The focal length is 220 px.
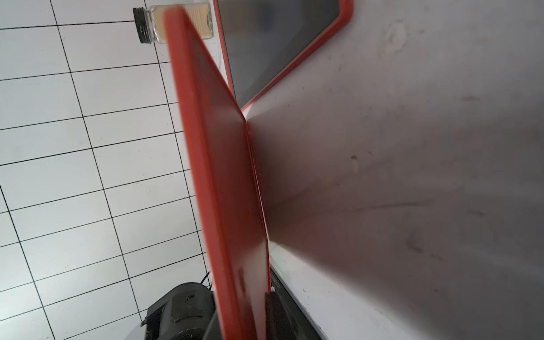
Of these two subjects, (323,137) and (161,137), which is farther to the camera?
(161,137)

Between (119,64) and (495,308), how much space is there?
592 millimetres

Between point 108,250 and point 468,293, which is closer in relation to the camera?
point 468,293

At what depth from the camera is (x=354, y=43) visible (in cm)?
9.8

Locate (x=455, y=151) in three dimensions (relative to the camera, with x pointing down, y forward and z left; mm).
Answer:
(-5, 72, -53)

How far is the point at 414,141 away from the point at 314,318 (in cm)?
17.4

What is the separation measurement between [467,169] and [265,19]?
0.151 meters

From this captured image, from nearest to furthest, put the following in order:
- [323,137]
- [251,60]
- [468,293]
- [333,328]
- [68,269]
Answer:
[468,293]
[323,137]
[333,328]
[251,60]
[68,269]

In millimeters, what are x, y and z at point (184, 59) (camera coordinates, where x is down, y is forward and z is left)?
(-30, 63, 25)

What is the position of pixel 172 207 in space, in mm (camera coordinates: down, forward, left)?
(83, 507, 237)

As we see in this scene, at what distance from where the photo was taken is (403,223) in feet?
0.308

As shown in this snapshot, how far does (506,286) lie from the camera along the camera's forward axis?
67mm

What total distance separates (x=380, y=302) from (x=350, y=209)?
0.044 meters

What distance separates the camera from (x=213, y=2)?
291mm

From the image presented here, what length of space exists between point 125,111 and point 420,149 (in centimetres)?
53.7

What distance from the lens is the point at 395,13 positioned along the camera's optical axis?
8.0 cm

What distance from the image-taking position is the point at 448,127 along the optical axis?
2.84 inches

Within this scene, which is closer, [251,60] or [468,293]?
[468,293]

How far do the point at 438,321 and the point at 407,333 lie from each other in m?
0.022

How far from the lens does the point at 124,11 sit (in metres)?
0.444

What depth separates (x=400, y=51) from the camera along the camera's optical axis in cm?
8.1

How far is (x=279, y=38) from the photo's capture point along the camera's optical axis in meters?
0.148

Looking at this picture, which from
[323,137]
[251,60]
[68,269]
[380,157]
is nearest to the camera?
[380,157]
